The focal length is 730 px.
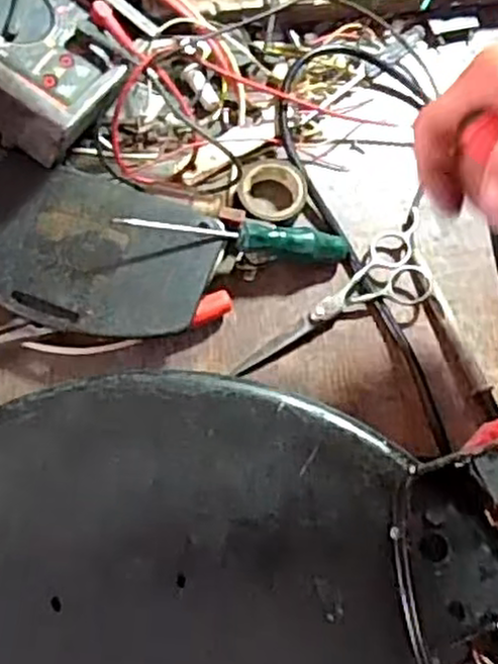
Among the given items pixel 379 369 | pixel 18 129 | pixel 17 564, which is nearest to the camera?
pixel 17 564

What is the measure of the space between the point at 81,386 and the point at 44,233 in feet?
0.442

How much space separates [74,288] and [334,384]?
0.533 feet

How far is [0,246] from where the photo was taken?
418 mm

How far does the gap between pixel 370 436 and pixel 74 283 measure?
19.0cm

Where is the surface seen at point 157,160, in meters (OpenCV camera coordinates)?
(-0.061, -0.113, 0.470)

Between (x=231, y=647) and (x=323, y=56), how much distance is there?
1.208 feet

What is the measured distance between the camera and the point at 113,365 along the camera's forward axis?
432 millimetres

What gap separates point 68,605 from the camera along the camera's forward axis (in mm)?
304

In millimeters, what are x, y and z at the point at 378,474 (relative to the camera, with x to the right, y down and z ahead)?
(52, 57, 318)

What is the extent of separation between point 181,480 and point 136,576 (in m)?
0.041

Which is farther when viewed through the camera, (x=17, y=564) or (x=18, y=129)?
(x=18, y=129)

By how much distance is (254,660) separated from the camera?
0.306m

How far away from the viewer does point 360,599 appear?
1.020ft

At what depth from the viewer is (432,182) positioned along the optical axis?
35.2 cm

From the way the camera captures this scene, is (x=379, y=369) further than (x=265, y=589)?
Yes

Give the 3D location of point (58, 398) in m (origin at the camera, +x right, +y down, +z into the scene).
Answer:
(-0.084, 0.029, 0.322)

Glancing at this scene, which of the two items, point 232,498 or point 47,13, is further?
point 47,13

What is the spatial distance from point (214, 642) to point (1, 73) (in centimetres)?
30.0

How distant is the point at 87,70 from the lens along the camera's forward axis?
0.420 metres

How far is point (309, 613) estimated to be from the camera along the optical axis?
310mm

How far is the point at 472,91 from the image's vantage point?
12.92 inches

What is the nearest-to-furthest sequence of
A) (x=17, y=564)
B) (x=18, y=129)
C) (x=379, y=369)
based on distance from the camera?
(x=17, y=564) < (x=18, y=129) < (x=379, y=369)
